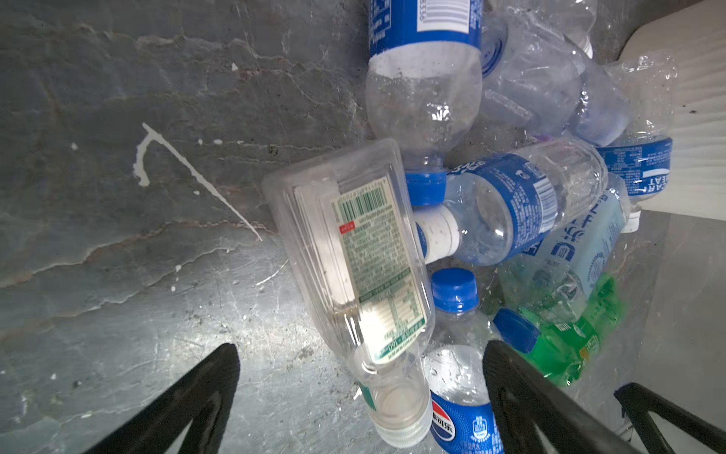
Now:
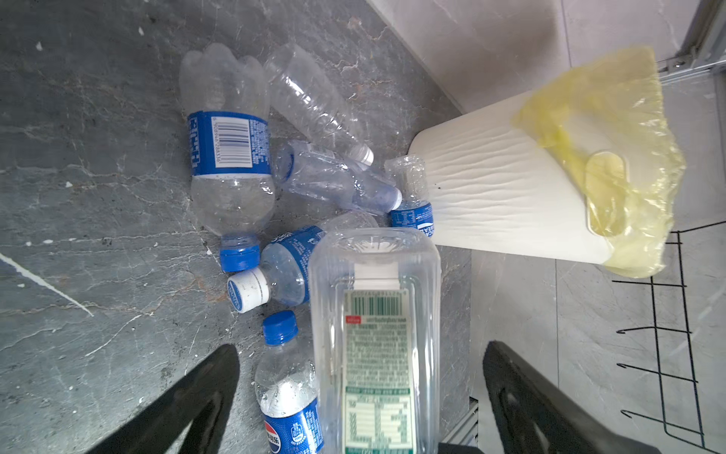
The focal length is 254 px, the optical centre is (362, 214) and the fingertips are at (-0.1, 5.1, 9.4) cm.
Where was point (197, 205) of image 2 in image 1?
[375, 105]
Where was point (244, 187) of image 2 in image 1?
[452, 68]
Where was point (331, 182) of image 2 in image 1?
[550, 82]
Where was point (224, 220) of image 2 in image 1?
[415, 124]
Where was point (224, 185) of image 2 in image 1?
[424, 65]
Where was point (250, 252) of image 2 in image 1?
[438, 180]
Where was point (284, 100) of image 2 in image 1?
out of view
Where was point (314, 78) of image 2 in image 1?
out of view
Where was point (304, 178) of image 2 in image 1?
[516, 71]
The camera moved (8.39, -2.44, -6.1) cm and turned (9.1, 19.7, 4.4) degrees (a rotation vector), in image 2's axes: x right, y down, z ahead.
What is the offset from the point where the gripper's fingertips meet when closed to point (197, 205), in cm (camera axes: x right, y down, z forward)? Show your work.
In image 1: (375, 105)
Lens distortion: small
Without the rotation = (375, 105) rotated by (-9.1, -19.7, -4.4) degrees = (280, 149)
Parallax in x = 280 - 197 = 83 px
Pixels from centre = 280 - 362 = -82 px
Depth = (focal length * move right - pixels from centre * move ahead) / parallax = (254 * 8.39 - (-82) * (-6.1)) / 83 = (2131.06 - 500.2) / 83 = 1630.86 / 83 = 19.6 cm
Right of the camera = (x - centre x) * depth / focal length = (197 - 362) * 19.6 / 254 = -12.7 cm
Down from the camera = (y - centre y) * depth / focal length = (205 - 214) * 19.6 / 254 = -0.7 cm
Offset = (right, down, depth) - fingertips = (-12.7, -0.7, 19.6) - (-0.1, 5.1, 9.4) = (-12.6, -5.8, 10.2) cm
Is that point where the fingertips would close? no
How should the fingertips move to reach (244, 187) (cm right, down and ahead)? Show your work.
In image 1: (452, 68)
Lens distortion: small
Without the rotation = (452, 68) rotated by (-9.1, -19.7, -4.4) degrees = (350, 121)
Parallax in x = 350 - 244 = 106 px
Pixels from centre = 350 - 362 = -12 px
Depth = (focal length * move right - pixels from centre * move ahead) / parallax = (254 * 8.39 - (-12) * (-6.1)) / 106 = (2131.06 - 73.2) / 106 = 2057.86 / 106 = 19.4 cm
Right of the camera = (x - centre x) * depth / focal length = (244 - 362) * 19.4 / 254 = -9.0 cm
Down from the camera = (y - centre y) * depth / focal length = (187 - 214) * 19.4 / 254 = -2.1 cm
Offset = (right, down, depth) - fingertips = (-9.0, -2.1, 19.4) - (-0.1, 5.1, 9.4) = (-8.9, -7.2, 10.0) cm
Is that point where the fingertips would close? no
